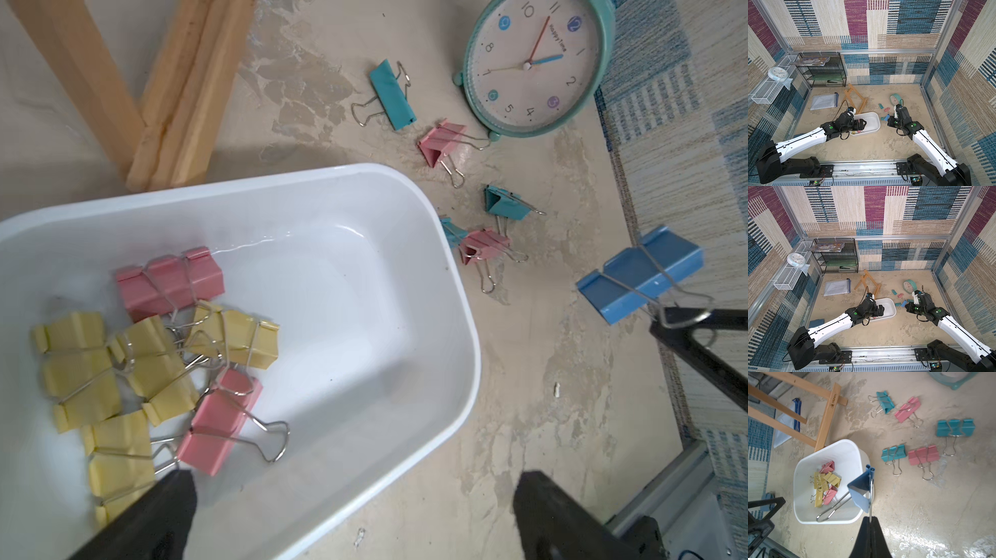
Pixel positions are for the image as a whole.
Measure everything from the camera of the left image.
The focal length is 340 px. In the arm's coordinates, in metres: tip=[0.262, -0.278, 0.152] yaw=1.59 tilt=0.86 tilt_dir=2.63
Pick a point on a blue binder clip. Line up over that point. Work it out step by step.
Blue binder clip: pixel (641, 272)
Where the gripper would land: (250, 431)
Gap right in the image ≈ 0.167 m
Gap up in the image ≈ 0.079 m
Image right, in the arm's axes = (cos(yaw), sin(yaw)) = (cos(1.59), sin(1.59)) = (-0.019, 1.000)
Image up, in the arm's axes = (-sin(yaw), cos(yaw)) = (-1.000, -0.019)
Move = gap right * image right + gap up * image up = 0.167 * (-0.019, 1.000) + 0.079 * (-1.000, -0.019) = (-0.082, 0.165) m
Goal = tip + move = (0.262, -0.278) + (-0.082, 0.165) = (0.180, -0.113) m
Distance to move = sqrt((-0.082)^2 + 0.165^2) = 0.184 m
Already lined up (within 0.02 m)? 0.184 >= 0.02, so no
